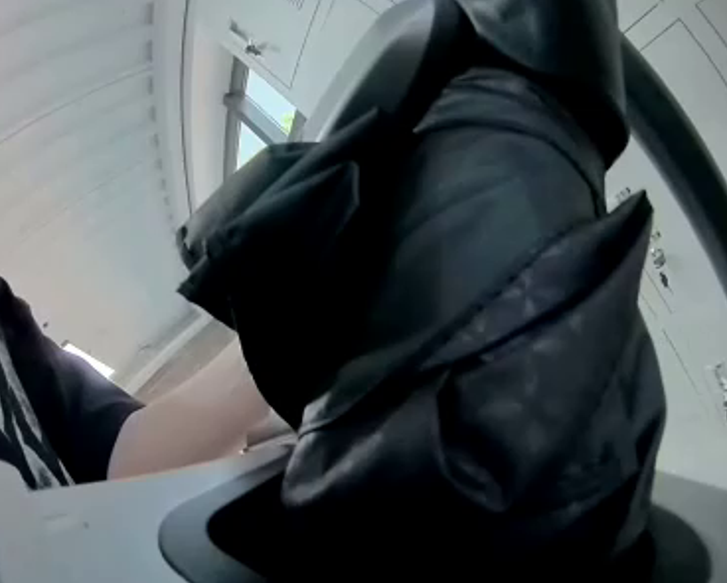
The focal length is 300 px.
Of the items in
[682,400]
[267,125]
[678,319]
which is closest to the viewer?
[678,319]

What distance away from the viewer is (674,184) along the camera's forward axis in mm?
158

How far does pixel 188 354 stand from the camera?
3.993 metres

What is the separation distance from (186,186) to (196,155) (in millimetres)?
394

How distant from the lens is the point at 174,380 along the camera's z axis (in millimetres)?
3801

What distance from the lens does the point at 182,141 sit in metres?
1.951

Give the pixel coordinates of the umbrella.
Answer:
[471,336]

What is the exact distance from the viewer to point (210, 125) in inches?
76.51

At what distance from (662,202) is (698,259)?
12.3 centimetres

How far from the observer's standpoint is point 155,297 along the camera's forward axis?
339.3cm

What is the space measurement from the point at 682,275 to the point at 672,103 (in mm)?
379

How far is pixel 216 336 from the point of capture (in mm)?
4171

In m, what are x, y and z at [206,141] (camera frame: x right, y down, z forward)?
(-1.188, -1.093, 2.036)

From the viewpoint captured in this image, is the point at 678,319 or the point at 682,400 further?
the point at 682,400

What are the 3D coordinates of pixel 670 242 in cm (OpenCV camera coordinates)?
(47.9, -8.6, 31.8)

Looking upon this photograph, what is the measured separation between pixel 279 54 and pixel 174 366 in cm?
438.6

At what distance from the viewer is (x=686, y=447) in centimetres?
45.1

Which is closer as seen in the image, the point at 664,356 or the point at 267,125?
the point at 664,356
